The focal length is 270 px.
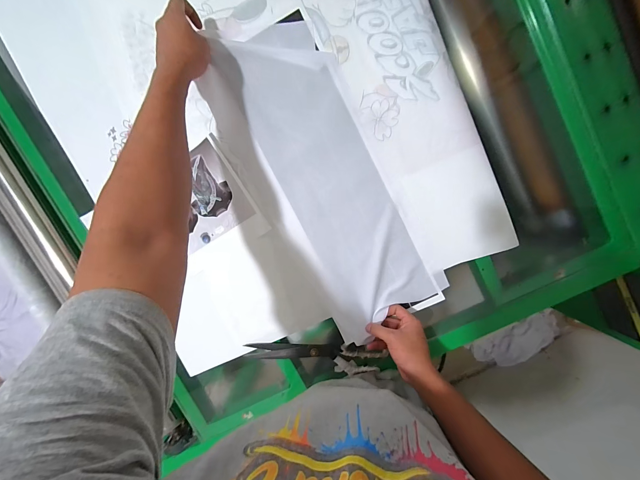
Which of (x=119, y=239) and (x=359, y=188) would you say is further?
(x=359, y=188)

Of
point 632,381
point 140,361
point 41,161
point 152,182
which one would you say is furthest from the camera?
point 632,381

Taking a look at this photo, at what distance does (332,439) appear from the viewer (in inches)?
10.73

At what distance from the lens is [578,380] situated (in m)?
1.003

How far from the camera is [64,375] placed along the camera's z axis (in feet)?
0.589

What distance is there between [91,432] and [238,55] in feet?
1.845

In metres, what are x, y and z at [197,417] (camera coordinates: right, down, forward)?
(-0.281, 0.406, 0.615)

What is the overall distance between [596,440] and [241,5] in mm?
1588

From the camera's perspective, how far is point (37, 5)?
19.16 inches

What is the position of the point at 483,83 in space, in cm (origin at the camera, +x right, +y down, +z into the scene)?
(39.9, -38.4, 65.8)

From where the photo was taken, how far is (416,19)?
0.447 metres

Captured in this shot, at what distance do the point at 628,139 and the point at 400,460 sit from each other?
0.666 meters

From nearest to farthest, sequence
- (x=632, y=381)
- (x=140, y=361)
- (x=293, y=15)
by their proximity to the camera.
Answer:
(x=140, y=361) → (x=293, y=15) → (x=632, y=381)

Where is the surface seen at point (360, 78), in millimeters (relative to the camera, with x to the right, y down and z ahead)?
(75, -301, 499)

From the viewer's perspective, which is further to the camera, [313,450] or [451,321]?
[451,321]

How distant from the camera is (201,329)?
58.1cm

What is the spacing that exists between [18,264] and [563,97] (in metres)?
1.283

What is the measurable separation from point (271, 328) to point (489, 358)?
1280 millimetres

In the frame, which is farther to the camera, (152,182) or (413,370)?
(413,370)

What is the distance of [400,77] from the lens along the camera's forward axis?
1.577 ft

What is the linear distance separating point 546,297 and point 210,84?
30.17 inches

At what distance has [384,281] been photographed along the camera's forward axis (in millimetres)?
538

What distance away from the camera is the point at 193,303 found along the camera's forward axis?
569 millimetres
